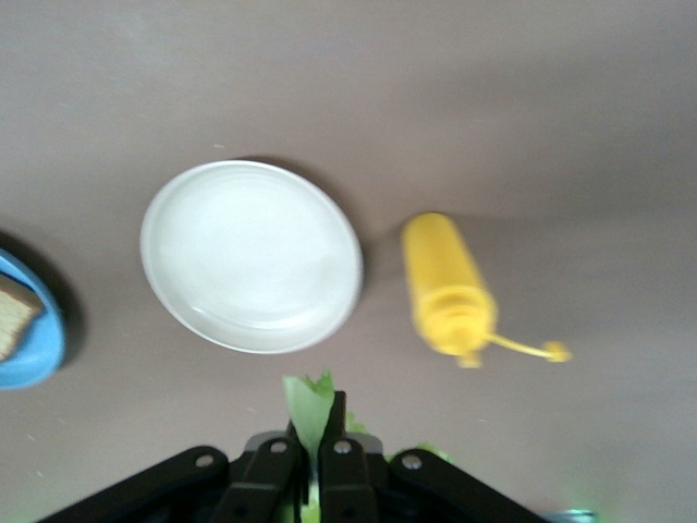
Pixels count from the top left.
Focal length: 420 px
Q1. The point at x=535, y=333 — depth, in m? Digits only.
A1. 0.44

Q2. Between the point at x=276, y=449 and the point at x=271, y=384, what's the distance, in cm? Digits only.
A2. 39

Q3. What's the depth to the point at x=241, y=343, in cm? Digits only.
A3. 44

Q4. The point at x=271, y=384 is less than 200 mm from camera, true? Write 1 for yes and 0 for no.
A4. 0

